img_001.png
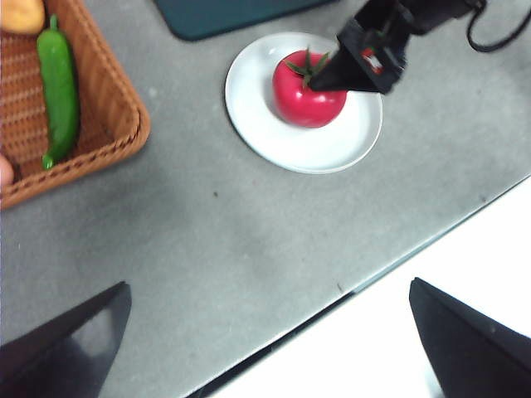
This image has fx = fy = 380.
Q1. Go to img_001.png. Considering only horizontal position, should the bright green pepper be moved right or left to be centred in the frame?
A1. right

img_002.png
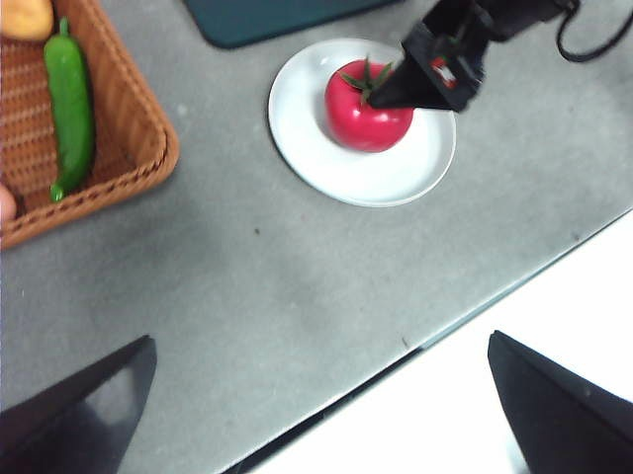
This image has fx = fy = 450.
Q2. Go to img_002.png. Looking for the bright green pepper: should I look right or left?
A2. left

